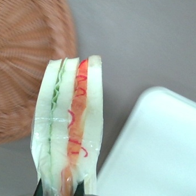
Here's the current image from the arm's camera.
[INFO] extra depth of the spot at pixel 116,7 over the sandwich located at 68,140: 203 millimetres
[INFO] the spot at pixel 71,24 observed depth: 301 millimetres
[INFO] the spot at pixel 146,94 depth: 377 millimetres
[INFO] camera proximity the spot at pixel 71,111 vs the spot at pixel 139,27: the spot at pixel 71,111
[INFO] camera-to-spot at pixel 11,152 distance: 393 millimetres
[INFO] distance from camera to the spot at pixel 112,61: 368 millimetres
